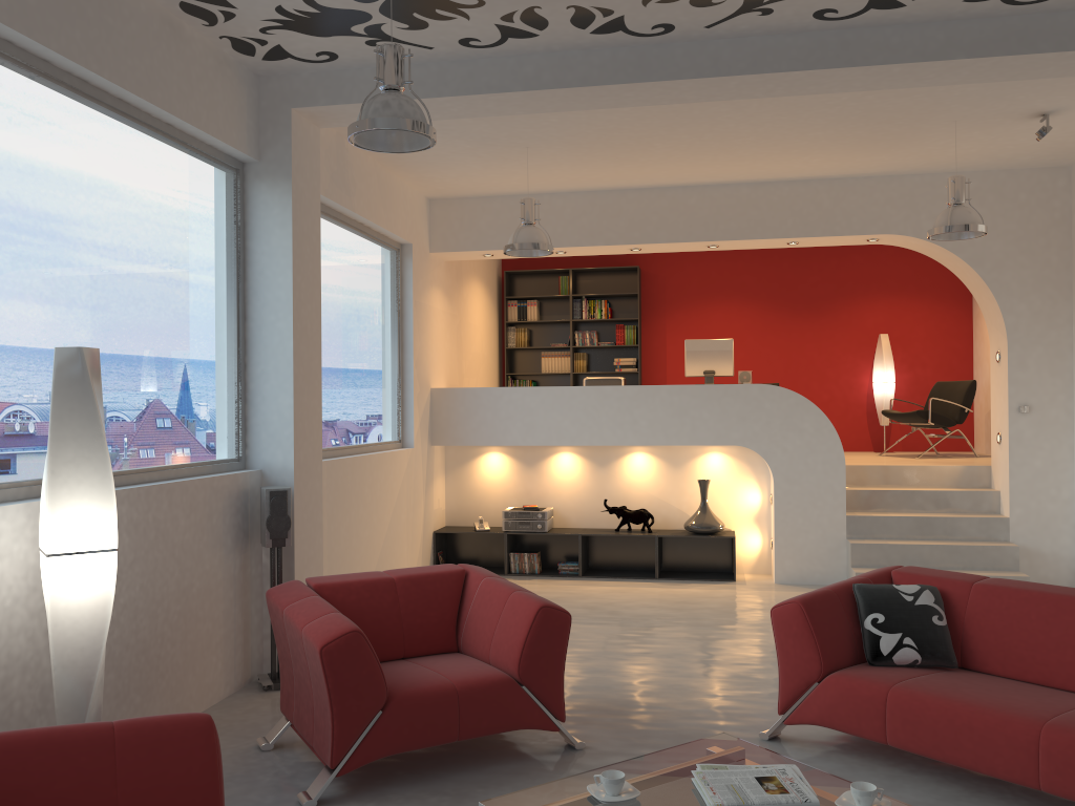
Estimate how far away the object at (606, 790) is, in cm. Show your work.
Endpoints: (587, 791), (640, 791)
Physical span ≈ 16.9 cm
Apparent span = 640 − 587 = 53 px
Focal length ≈ 930 px
Distance from the camera = focal length × physical span / apparent span = 930 × 16.9 / 53 = 296.5 cm
